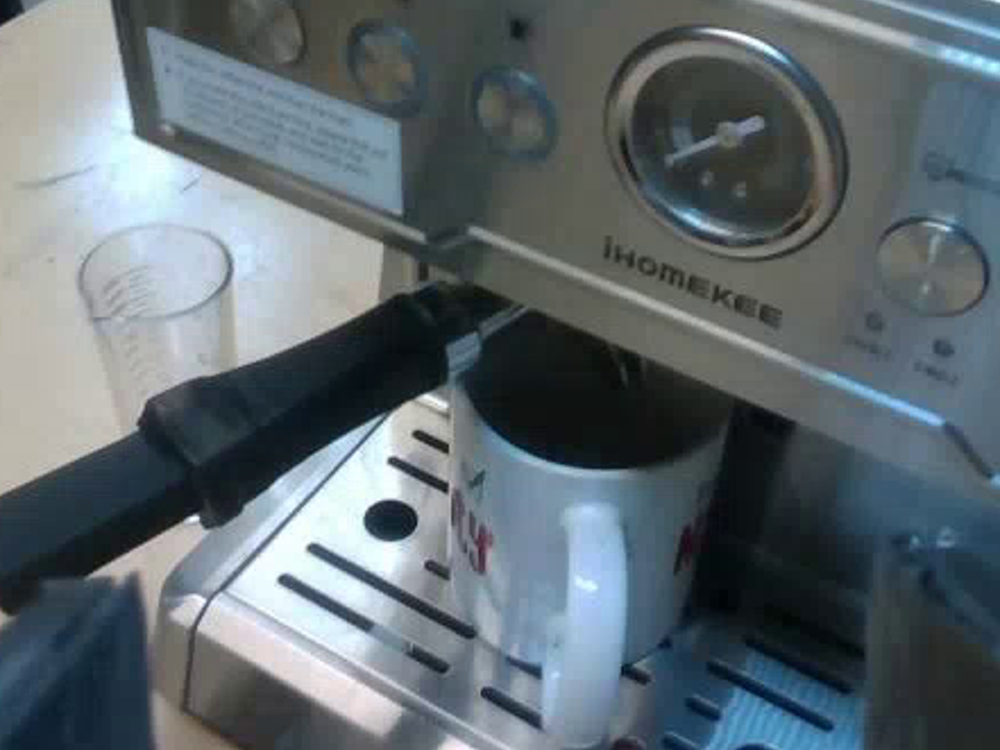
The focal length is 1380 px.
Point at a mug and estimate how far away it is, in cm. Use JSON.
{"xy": [588, 447], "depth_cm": 37.8}
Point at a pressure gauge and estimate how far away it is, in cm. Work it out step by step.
Pixel: (724, 134)
Edges: (637, 51), (817, 230)
Size in pixels = sqrt((817 - 637)^2 + (230 - 51)^2) = 254 px
Physical size ≈ 4.7 cm
Distance = focal length * physical size / size in pixels = 1380 * 4.7 / 254 = 25.5 cm
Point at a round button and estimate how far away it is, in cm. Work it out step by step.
Pixel: (930, 259)
Edges: (878, 267), (987, 267)
Size in pixels = 987 - 878 = 109 px
Physical size ≈ 1.9 cm
Distance = focal length * physical size / size in pixels = 1380 * 1.9 / 109 = 24.1 cm
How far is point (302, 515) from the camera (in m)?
0.479
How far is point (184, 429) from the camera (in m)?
0.310
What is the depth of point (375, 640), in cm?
44.1
